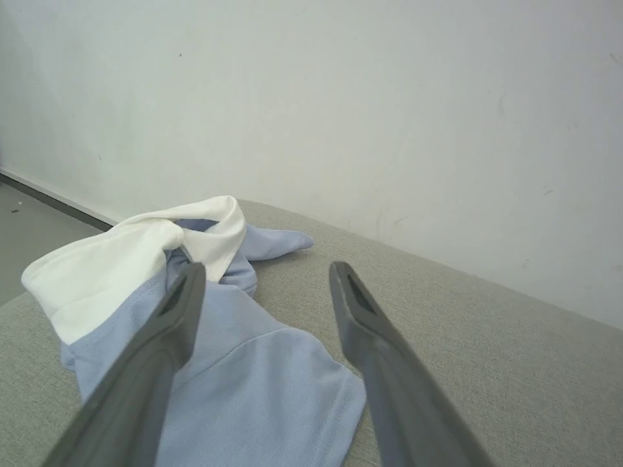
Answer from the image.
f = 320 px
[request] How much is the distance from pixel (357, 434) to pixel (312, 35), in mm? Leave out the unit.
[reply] 609
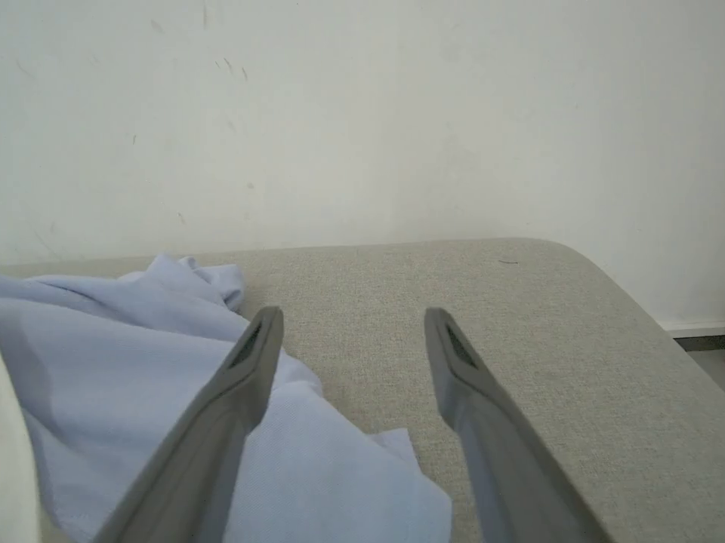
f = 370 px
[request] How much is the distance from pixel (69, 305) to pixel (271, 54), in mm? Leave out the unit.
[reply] 378
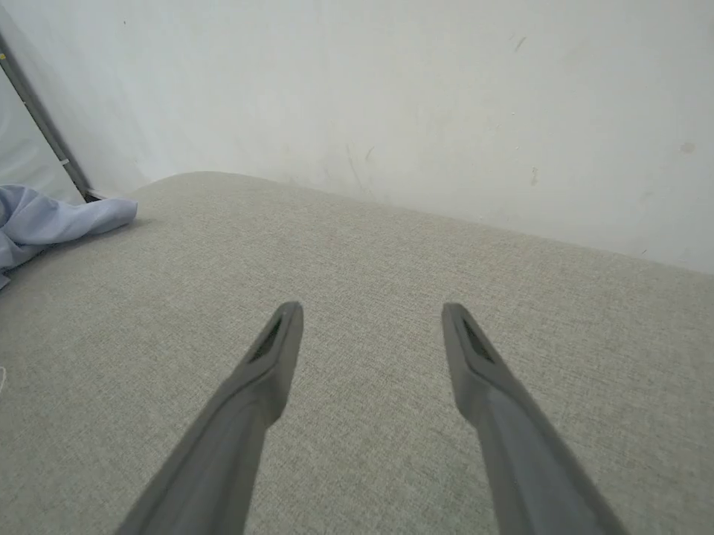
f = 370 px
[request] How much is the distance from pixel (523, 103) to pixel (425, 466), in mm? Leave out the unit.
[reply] 350
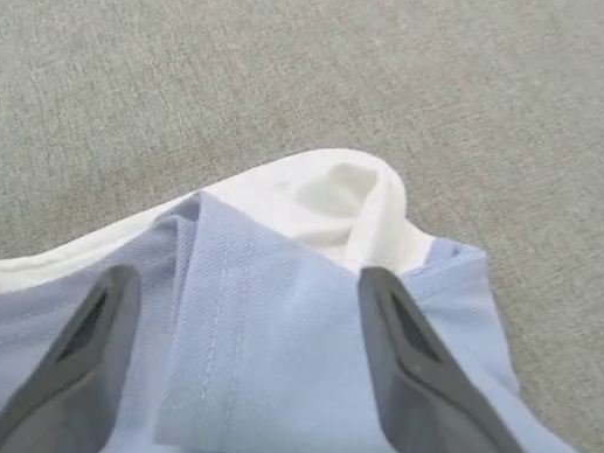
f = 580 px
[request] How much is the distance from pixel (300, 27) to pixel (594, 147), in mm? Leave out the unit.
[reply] 147
